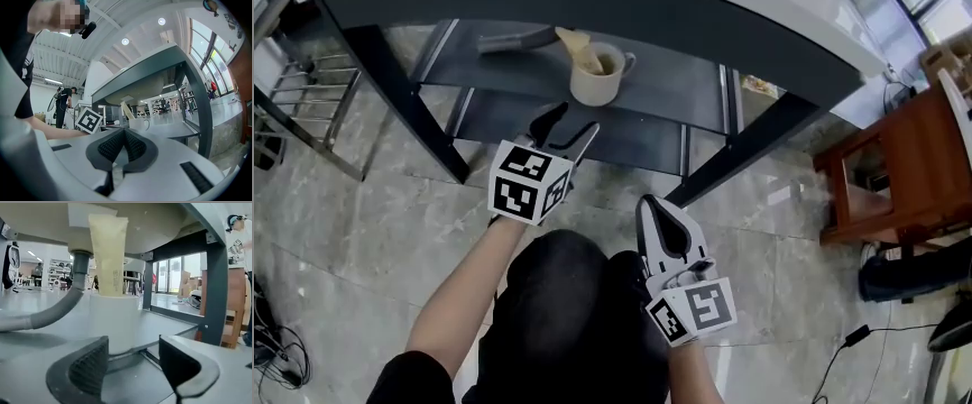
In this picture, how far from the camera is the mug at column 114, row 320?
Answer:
15.5 cm.
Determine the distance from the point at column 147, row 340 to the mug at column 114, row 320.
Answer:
10.9 cm.
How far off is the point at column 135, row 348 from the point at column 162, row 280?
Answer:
570.4 cm.
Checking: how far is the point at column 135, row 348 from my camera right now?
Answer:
19.6 cm.
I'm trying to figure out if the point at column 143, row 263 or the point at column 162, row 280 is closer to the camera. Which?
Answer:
The point at column 143, row 263.
